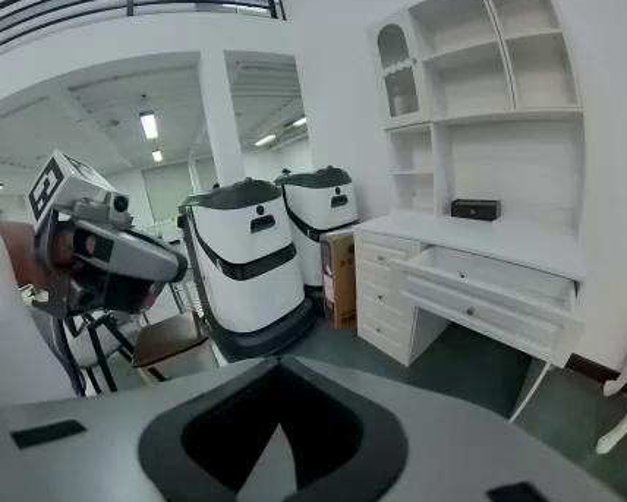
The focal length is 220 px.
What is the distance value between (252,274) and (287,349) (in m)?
0.587

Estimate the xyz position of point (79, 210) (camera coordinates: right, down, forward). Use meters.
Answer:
(-0.184, -0.034, 0.118)

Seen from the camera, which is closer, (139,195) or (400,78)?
(400,78)

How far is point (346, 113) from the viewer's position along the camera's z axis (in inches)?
64.59

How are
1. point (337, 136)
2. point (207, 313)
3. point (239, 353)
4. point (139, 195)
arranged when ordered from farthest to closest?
point (139, 195) > point (337, 136) > point (207, 313) > point (239, 353)

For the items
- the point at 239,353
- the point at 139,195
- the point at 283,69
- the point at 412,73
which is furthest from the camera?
the point at 139,195

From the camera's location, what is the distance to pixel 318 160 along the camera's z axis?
212.1 cm

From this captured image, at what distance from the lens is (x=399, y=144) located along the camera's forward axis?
124.0 centimetres

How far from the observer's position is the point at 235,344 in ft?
3.890

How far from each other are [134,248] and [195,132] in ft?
16.562

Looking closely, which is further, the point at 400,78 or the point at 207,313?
the point at 207,313

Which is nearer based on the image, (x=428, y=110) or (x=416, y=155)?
(x=428, y=110)

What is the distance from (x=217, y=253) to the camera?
1.064m

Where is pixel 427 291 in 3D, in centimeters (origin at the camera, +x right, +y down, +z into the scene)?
(36.1, 12.7, 66.8)

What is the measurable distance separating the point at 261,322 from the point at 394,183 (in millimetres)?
1128

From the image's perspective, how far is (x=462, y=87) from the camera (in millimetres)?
927

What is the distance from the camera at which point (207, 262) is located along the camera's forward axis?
1.116 metres

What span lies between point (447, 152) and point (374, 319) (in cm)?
101.0

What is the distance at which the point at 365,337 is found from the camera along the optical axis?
1.340 m

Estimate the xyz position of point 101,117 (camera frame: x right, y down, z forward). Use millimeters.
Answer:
(-2891, -1929, 1988)

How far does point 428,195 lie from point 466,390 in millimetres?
1134

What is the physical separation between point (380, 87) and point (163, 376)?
2.142 m

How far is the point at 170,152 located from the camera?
4.358 meters
